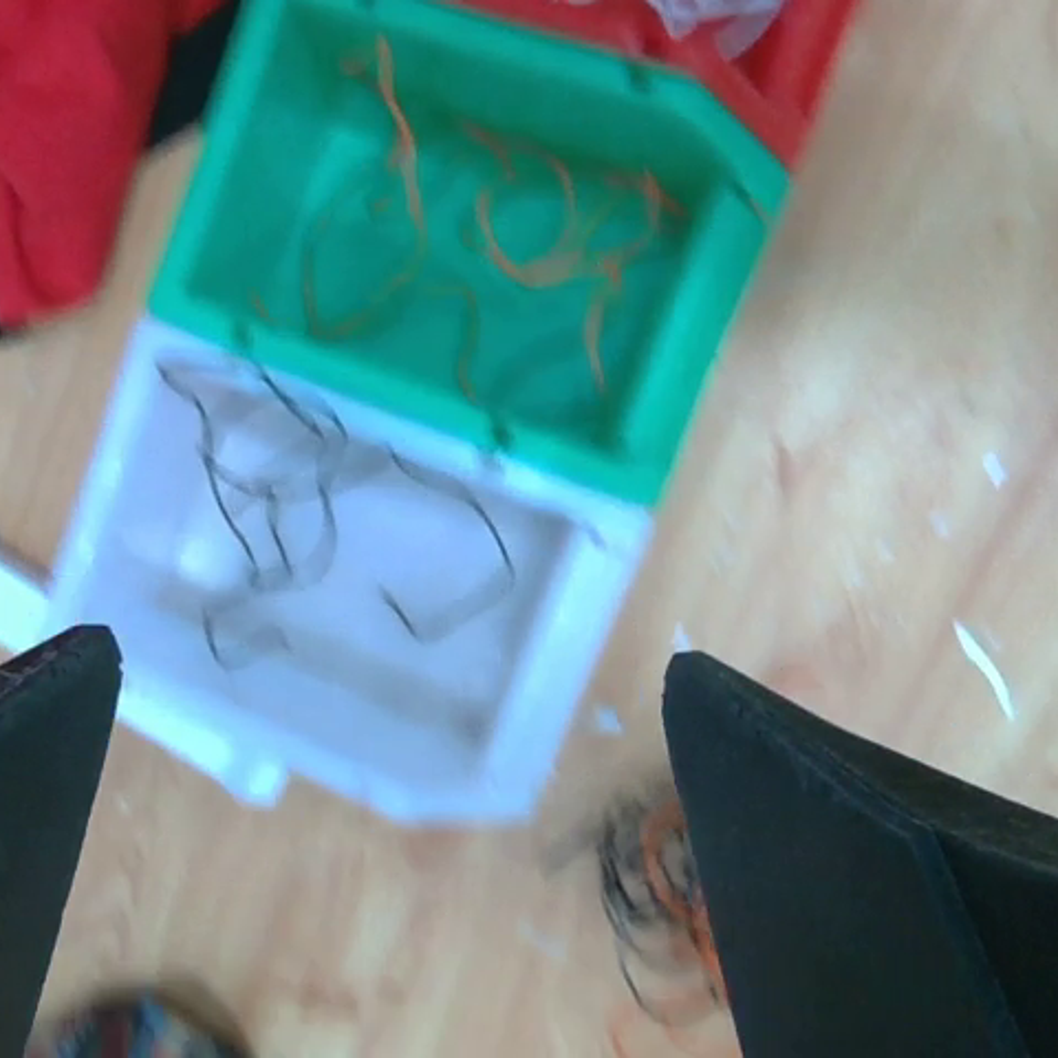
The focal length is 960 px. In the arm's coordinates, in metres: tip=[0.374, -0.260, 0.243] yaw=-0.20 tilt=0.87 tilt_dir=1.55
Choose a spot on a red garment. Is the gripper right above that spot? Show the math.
Red garment: pixel (47, 65)
Spot straight below the gripper: (517, 573)
Gap right in the image ≈ -0.171 m
Gap up in the image ≈ 0.187 m
Image right, in the arm's axes = (cos(yaw), sin(yaw)) = (cos(-0.20), sin(-0.20)) = (0.980, -0.199)
Image up, in the arm's axes = (-sin(yaw), cos(yaw)) = (0.199, 0.980)
Move = gap right * image right + gap up * image up = -0.171 * (0.980, -0.199) + 0.187 * (0.199, 0.980) = (-0.130, 0.217) m
New position = tip + move = (0.374, -0.260) + (-0.130, 0.217) = (0.244, -0.043) m
Length of the move = sqrt((-0.130)^2 + 0.217^2) = 0.253 m
Lined up (within 0.02 m)? 0.253 >= 0.02, so no
